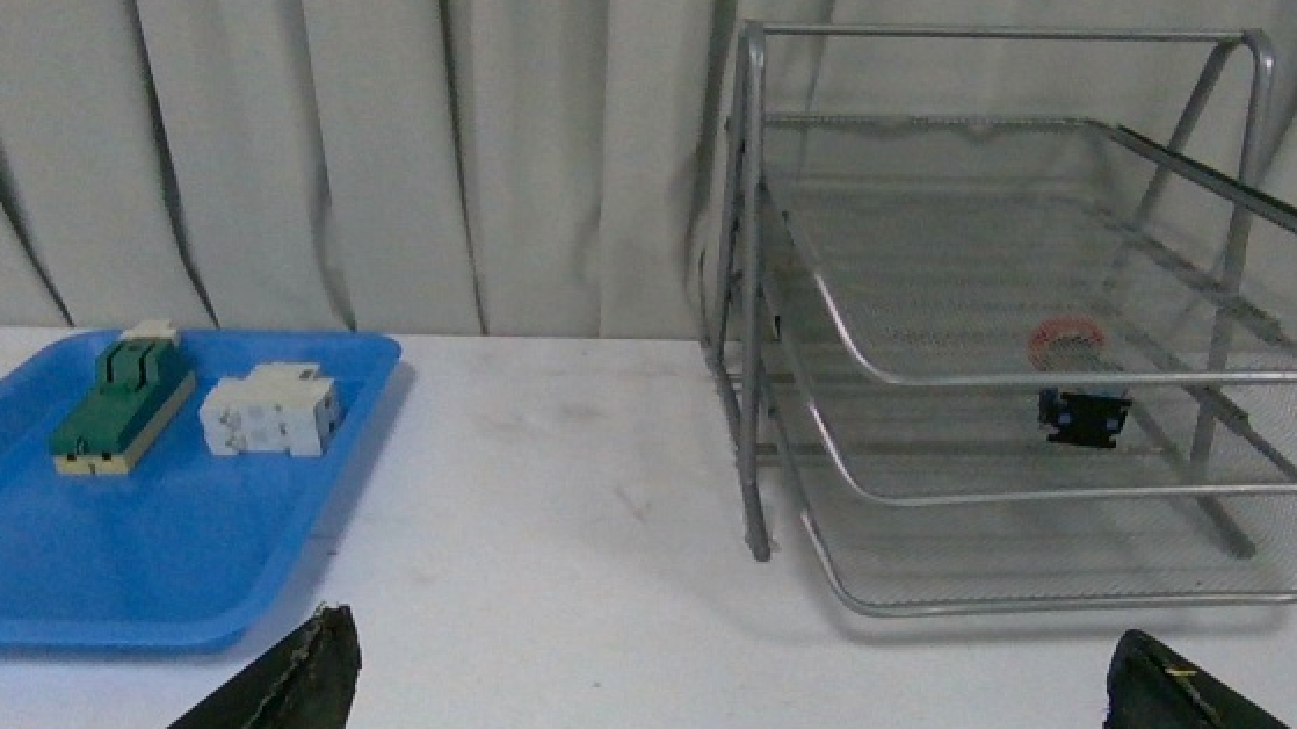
dist the blue tray at pixel (17,553) to the white terminal block at pixel (279,407)? No need to be exact. Answer: roughly 16 cm
Before the grasp: does the white terminal block at pixel (279,407) fit within a 18 cm grip aperture? Answer: yes
From this vantage point, how far off is the blue tray at pixel (17,553)? No need to be exact. Answer: roughly 51 cm
